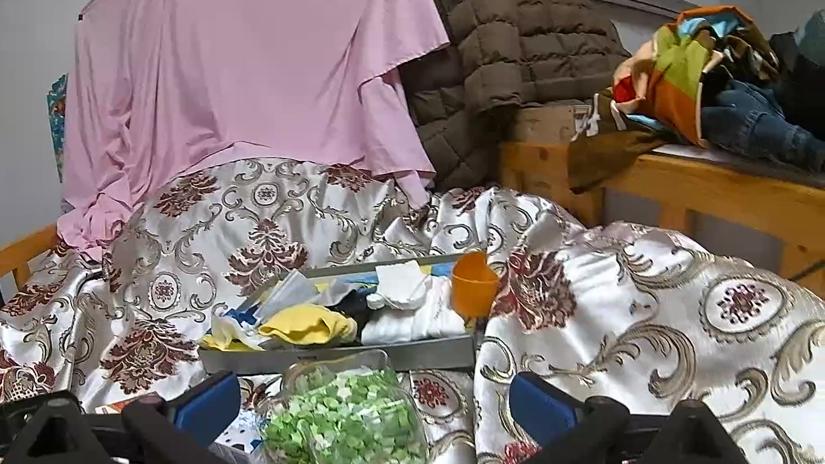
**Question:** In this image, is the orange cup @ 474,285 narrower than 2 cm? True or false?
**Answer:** False.

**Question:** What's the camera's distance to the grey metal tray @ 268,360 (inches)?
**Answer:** Its depth is about 18.8 in.

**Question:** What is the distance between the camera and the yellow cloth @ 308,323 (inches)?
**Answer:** The depth is 17.4 in.

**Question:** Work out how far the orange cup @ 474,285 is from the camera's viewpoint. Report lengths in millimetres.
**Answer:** 427 mm, roughly.

